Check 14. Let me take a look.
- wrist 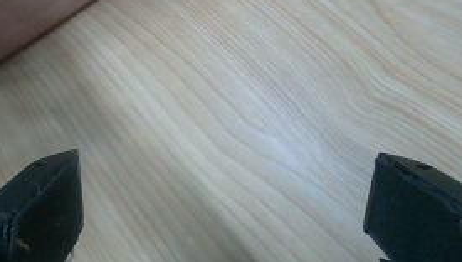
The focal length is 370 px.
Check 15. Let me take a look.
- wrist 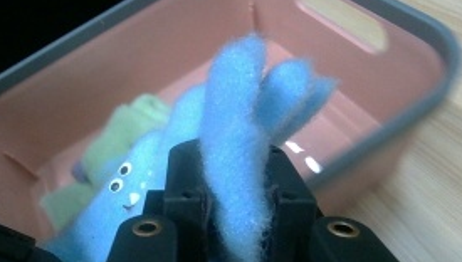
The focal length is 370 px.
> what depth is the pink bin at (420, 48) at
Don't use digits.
Twenty-one centimetres
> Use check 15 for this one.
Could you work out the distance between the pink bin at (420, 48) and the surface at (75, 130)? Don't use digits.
Twenty-five centimetres
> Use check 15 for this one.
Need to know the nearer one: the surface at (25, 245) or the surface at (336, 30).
The surface at (25, 245)
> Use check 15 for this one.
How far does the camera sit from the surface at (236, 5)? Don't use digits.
Thirty-one centimetres
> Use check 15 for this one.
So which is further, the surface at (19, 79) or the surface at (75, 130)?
The surface at (75, 130)
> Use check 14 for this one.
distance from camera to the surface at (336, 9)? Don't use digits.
Twenty-one centimetres
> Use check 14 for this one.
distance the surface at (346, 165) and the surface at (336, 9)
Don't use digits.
Nine centimetres
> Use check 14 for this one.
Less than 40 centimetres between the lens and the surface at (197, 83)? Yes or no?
Yes
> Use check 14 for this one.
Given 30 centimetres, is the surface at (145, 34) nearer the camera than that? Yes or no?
Yes
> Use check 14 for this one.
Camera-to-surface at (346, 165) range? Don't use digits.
Sixteen centimetres
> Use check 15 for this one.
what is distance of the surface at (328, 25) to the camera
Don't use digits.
Twenty-seven centimetres
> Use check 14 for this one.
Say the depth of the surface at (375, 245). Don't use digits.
Fourteen centimetres
